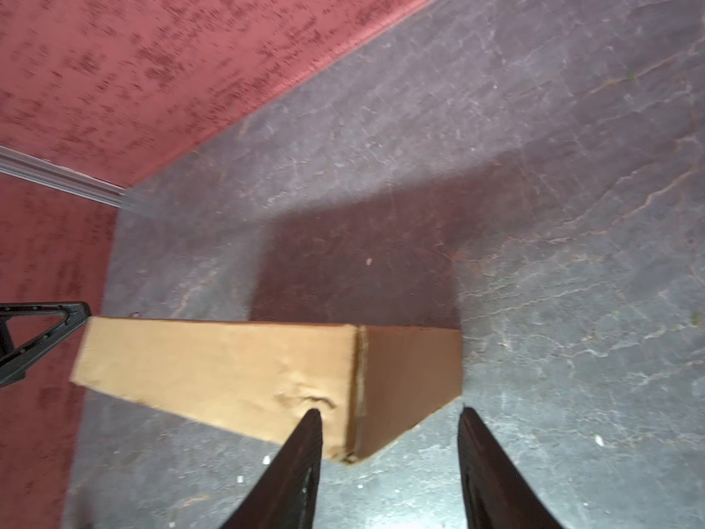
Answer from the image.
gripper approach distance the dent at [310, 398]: 3 centimeters
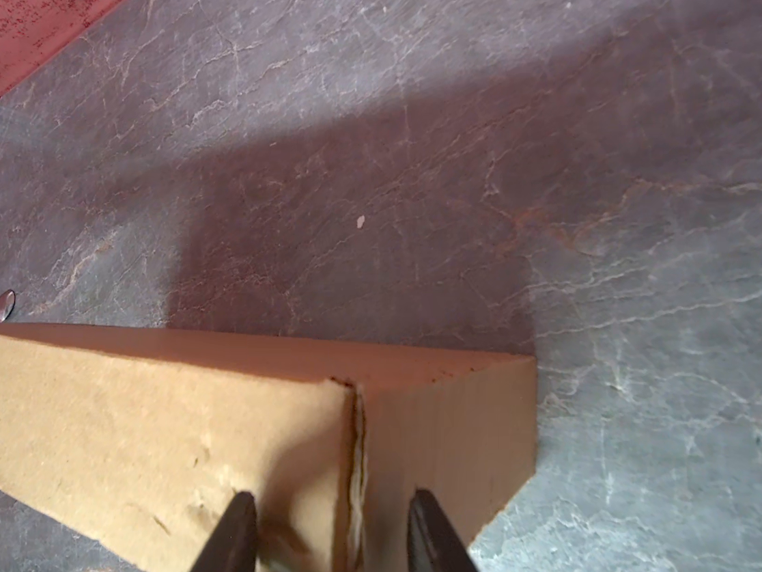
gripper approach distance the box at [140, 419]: 3 centimeters
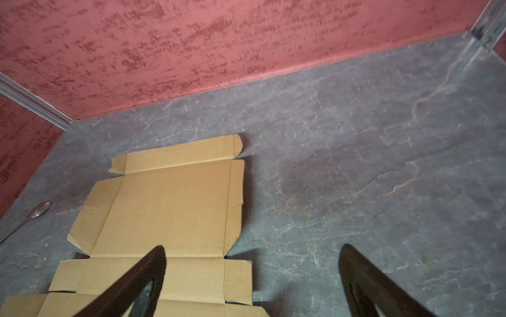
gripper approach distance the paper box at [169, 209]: 20 centimeters
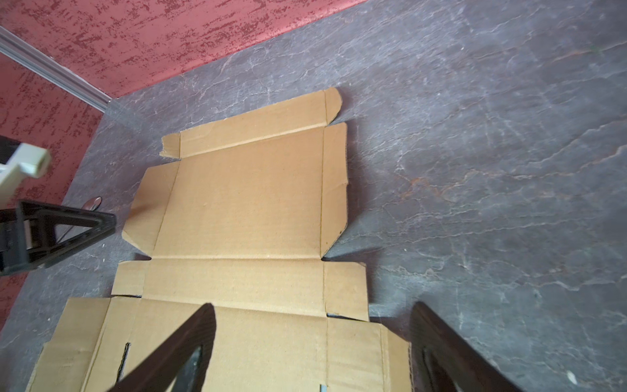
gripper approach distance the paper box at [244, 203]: 20 centimeters
